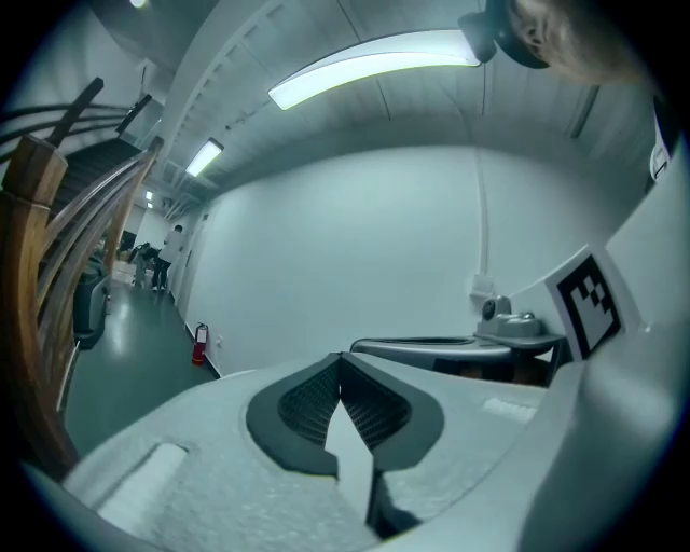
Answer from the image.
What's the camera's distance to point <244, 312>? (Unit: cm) About 116.9 centimeters
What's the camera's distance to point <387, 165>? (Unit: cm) About 89.3 centimeters
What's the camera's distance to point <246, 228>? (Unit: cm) About 144.5 centimeters
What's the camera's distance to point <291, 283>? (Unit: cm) About 100.7 centimeters
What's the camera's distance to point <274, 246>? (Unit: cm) About 116.9 centimeters
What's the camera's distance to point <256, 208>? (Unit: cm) About 145.2 centimeters
